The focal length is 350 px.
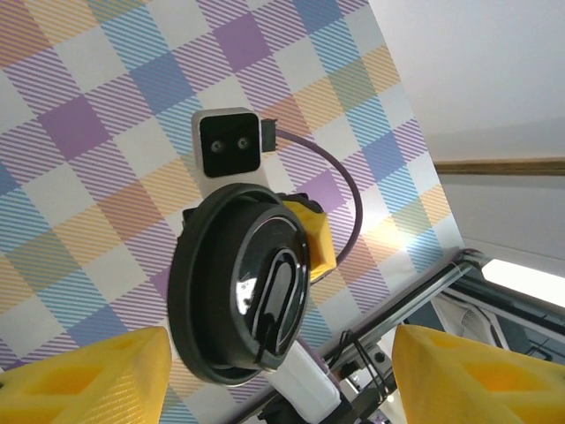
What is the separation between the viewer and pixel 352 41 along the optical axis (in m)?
0.733

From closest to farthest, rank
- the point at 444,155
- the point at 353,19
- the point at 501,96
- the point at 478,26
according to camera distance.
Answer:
the point at 353,19
the point at 478,26
the point at 501,96
the point at 444,155

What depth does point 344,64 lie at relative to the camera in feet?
2.416

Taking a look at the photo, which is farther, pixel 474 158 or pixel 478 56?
pixel 474 158

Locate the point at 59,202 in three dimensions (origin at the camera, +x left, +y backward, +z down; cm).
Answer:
(39.5, -62.4, -1.9)

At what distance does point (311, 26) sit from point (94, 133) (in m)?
0.475

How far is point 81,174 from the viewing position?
628 mm

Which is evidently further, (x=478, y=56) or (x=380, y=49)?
(x=478, y=56)

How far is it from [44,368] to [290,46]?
0.737 m

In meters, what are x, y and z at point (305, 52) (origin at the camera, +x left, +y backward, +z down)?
(-0.058, -0.712, -0.331)

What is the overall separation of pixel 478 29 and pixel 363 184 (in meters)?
1.460

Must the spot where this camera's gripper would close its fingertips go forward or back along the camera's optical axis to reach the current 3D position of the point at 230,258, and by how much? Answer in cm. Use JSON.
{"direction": "forward", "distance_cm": 3.0}

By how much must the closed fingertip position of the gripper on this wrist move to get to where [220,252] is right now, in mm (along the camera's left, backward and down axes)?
(21, -31, -21)

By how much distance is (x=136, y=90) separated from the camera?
0.637 metres

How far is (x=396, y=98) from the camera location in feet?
2.553

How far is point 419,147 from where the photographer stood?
2.666 ft

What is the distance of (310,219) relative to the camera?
19.4 centimetres

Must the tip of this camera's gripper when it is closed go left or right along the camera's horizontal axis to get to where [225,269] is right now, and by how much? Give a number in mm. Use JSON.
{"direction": "left", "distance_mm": 19}

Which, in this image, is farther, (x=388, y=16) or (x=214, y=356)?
(x=388, y=16)

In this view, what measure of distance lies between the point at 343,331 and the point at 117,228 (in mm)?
548

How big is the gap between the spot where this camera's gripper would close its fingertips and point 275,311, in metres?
0.054

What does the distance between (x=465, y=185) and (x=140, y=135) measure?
237.3 centimetres

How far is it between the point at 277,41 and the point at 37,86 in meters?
0.445

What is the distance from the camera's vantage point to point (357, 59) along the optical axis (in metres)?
0.742

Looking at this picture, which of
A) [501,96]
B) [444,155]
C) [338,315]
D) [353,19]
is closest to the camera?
[353,19]

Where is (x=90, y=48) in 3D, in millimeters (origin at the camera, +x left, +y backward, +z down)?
(331, -607, -292)

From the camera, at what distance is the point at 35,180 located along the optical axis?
0.608 meters
